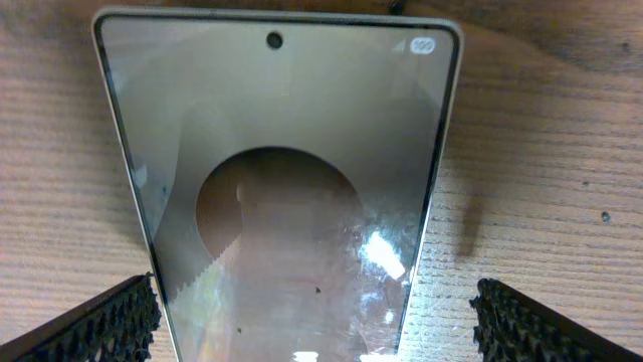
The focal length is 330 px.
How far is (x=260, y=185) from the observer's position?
0.282 feet

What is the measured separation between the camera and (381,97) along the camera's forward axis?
75 mm

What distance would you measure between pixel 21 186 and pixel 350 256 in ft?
0.323

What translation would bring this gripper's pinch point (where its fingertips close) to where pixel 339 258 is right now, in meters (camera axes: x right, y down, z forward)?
(0.005, -0.011, 0.001)

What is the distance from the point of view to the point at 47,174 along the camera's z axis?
0.093m

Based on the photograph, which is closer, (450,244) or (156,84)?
(156,84)

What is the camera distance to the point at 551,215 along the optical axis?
0.097 meters

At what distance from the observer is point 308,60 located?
72 mm

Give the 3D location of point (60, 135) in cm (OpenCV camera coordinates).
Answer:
(-7.1, -1.3, 8.8)

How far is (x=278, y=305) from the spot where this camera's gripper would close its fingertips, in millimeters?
18

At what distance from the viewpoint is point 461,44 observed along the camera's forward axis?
7.7 cm

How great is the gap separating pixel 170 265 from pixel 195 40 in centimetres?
6.5

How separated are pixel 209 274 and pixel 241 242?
16 mm

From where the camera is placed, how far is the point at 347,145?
80 mm

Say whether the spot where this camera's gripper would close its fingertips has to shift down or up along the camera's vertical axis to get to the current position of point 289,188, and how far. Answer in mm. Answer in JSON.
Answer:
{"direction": "up", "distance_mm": 32}

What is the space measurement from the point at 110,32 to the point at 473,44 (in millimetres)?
82

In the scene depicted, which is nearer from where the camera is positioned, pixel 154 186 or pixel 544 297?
pixel 154 186

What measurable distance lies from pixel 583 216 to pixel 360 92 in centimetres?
8.0

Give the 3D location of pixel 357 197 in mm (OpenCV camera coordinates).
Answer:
(9, 4, 86)

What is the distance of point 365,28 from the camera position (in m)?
0.069

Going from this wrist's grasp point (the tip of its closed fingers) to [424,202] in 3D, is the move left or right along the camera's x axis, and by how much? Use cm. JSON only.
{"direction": "right", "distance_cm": 2.8}

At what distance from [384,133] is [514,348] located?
61 millimetres

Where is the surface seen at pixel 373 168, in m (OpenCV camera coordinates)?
(0.012, -0.003, 0.082)

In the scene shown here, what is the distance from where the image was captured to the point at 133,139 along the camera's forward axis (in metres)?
0.080

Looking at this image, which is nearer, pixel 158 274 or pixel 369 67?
pixel 369 67
